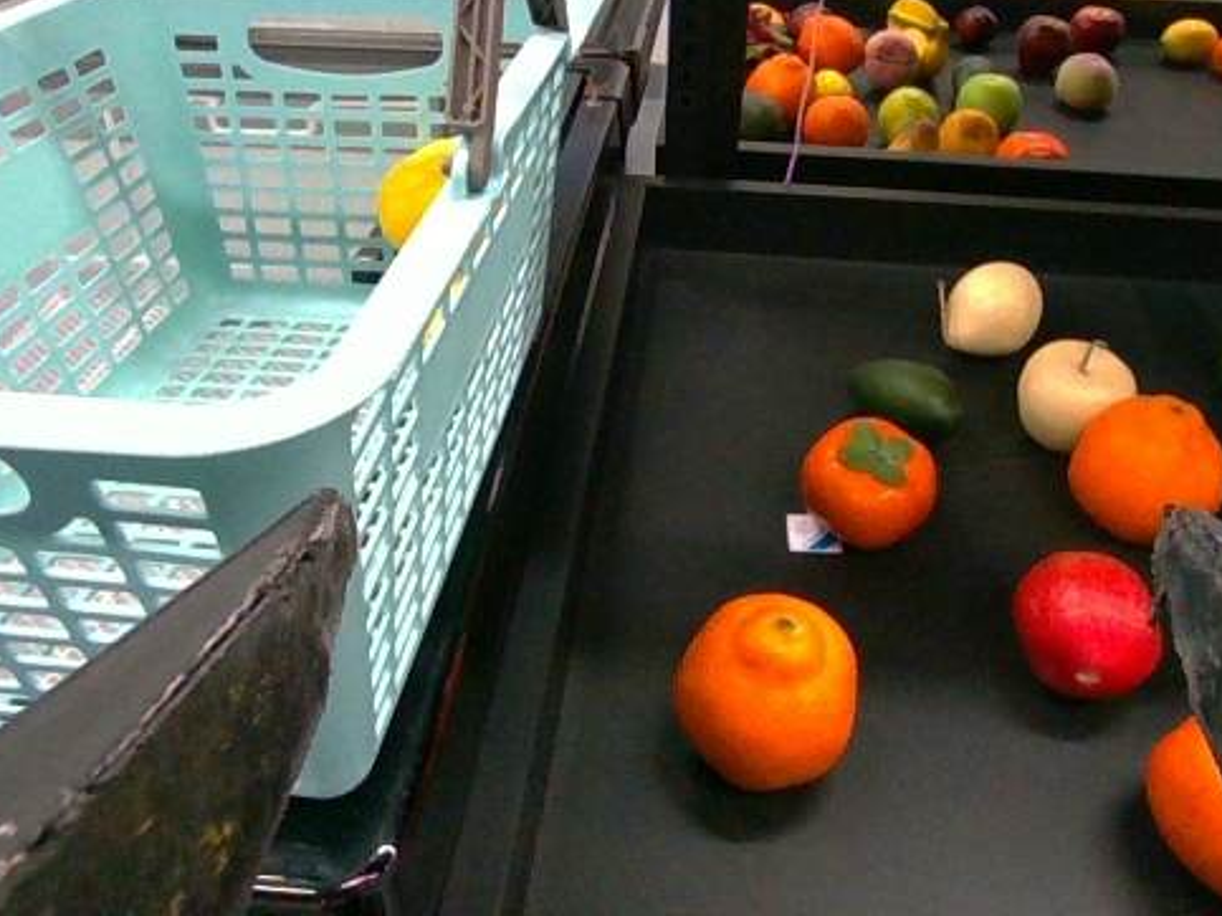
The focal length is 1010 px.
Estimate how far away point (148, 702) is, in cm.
6.8
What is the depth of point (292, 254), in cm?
58.8
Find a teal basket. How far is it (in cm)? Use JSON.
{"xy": [145, 327], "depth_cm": 54.7}
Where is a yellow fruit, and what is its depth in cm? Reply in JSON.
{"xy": [408, 188], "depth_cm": 50.2}
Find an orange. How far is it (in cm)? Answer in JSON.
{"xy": [762, 694], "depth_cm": 47.3}
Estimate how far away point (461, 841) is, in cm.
38.5
